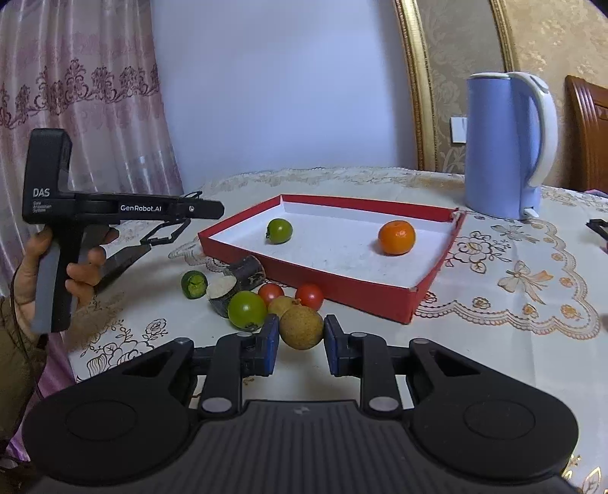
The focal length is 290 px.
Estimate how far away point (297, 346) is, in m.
0.130
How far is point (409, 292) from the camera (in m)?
0.203
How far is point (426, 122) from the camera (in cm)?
80.8
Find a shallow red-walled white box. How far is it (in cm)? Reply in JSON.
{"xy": [332, 251], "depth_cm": 35.4}
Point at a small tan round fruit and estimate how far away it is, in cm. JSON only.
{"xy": [300, 325], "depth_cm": 13.0}
